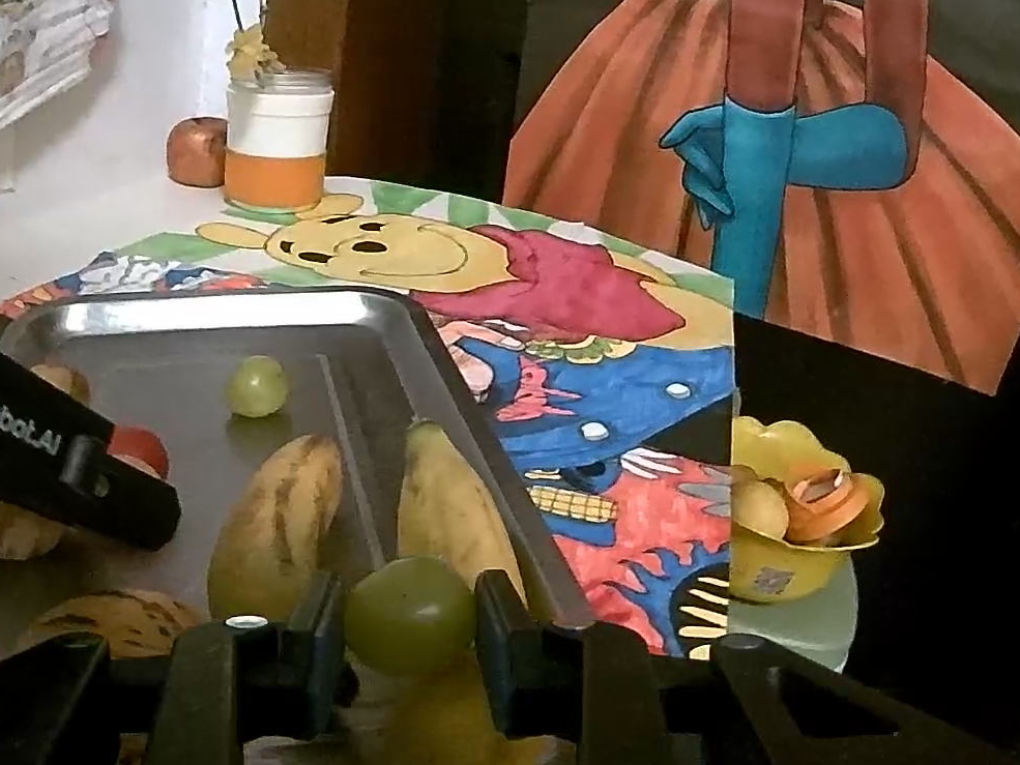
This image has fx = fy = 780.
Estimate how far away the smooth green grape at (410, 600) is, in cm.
13.5
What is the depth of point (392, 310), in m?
0.387
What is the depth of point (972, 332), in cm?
65.6
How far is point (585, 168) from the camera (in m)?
0.776
